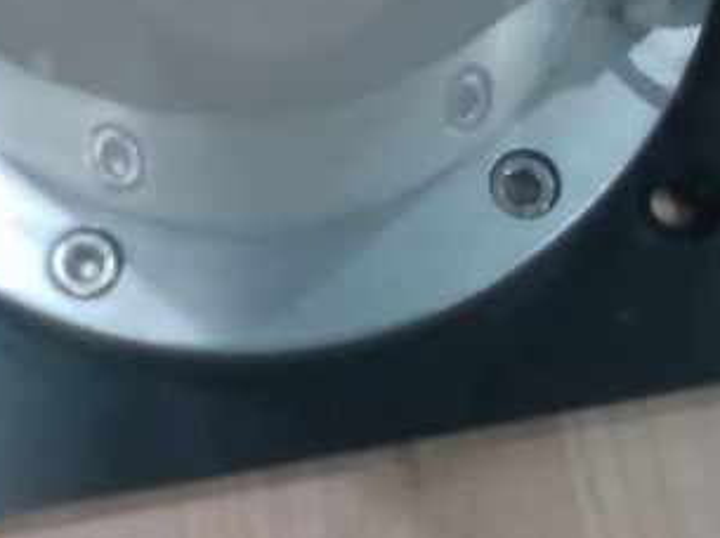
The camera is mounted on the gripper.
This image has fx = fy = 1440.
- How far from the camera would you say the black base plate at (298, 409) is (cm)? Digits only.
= 16.6
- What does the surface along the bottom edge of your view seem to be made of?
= Light wood or wood-look material
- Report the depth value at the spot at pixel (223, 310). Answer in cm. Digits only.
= 16.6
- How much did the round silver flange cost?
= I can't tell its price from the photo.
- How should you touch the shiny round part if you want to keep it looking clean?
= Touch it gently with clean, soft fingertips, since its polished surface could smudge or scratch.
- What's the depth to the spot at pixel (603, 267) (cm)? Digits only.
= 17.8
